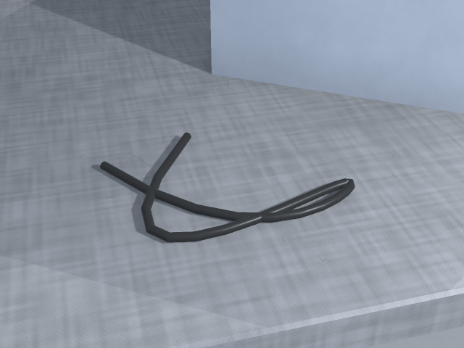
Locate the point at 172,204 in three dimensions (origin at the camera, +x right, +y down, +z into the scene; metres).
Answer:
(-0.035, 0.018, 0.367)

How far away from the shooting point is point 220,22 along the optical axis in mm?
490

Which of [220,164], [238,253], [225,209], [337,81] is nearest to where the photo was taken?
[238,253]

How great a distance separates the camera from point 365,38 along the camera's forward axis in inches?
17.99

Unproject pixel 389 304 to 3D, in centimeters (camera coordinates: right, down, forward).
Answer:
(7.7, 6.4, 30.5)

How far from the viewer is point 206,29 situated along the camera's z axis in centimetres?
60.0

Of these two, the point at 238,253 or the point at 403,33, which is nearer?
the point at 238,253

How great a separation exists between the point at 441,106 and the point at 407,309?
0.21m

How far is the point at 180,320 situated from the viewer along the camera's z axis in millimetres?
296

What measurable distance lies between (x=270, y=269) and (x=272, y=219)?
0.122ft

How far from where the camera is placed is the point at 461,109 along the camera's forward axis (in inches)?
18.16

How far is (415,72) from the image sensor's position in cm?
45.8

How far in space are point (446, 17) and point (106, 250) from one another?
0.914ft

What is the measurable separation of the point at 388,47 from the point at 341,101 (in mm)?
53

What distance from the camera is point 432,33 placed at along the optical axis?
1.439 feet

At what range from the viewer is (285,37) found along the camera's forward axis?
47.8cm

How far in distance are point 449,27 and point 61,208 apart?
288 mm

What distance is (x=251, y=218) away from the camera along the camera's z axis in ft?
1.15

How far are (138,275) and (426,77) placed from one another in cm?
26.6

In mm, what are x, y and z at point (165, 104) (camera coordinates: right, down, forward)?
(-51, -53, 474)

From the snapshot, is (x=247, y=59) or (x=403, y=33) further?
(x=247, y=59)

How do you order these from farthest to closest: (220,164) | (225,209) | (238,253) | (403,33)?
(403,33), (220,164), (225,209), (238,253)

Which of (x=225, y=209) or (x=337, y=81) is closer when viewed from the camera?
(x=225, y=209)
